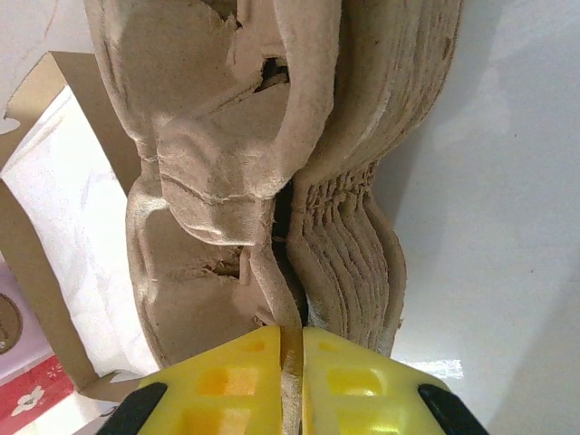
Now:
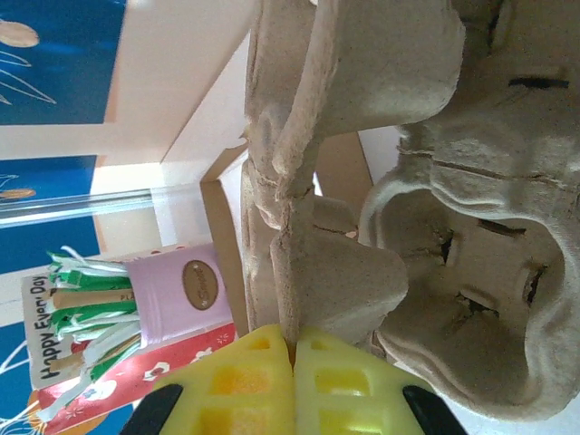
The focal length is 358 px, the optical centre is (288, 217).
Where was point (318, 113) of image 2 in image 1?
moved
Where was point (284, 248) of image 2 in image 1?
moved
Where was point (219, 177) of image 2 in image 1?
[1, 176]
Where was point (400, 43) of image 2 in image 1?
moved
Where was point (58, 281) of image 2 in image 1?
out of view
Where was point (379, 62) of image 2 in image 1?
moved
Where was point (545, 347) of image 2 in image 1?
hidden
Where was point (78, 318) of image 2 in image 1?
out of view
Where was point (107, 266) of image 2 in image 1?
out of view
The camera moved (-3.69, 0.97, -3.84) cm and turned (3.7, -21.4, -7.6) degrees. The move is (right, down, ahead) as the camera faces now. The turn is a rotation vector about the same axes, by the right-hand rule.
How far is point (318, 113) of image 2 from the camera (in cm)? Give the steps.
Same point in image 1: it moved, so can't triangulate
Estimated depth ~ 7.5 cm
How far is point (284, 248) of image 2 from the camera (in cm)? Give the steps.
Same point in image 1: it moved, so can't triangulate
Estimated depth ~ 8.8 cm
